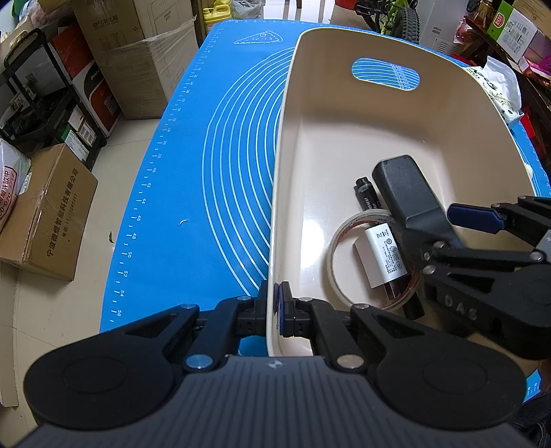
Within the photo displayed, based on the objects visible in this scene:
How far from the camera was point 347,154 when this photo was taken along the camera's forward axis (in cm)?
26.9

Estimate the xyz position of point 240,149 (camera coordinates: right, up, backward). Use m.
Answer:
(-0.041, 0.083, -0.272)

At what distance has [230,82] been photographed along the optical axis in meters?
0.322

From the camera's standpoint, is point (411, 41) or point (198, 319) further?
point (411, 41)

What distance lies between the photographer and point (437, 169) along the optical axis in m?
0.263

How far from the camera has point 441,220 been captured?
18.0 cm

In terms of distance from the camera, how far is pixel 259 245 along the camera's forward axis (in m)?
0.230

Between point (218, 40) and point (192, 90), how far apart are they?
0.158 m

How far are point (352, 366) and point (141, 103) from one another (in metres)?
1.069

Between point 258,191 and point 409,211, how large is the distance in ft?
0.466

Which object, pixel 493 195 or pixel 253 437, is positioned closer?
pixel 253 437

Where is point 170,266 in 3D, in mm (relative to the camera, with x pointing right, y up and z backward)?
(-98, -38, -220)

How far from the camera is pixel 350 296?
209 millimetres

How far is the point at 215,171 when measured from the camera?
0.261 meters

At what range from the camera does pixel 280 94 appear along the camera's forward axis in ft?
1.023

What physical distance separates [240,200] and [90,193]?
0.797 meters

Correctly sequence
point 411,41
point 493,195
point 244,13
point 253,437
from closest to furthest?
point 253,437, point 493,195, point 411,41, point 244,13

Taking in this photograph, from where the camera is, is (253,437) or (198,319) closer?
(253,437)

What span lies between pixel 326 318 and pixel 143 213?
0.226 m

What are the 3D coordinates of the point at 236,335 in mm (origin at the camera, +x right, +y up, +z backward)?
(-15, -40, -86)

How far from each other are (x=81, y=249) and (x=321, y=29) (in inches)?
35.35

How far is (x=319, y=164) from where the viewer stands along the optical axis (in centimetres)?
26.3

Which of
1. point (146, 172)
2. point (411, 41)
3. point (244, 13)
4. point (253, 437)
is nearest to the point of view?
point (253, 437)
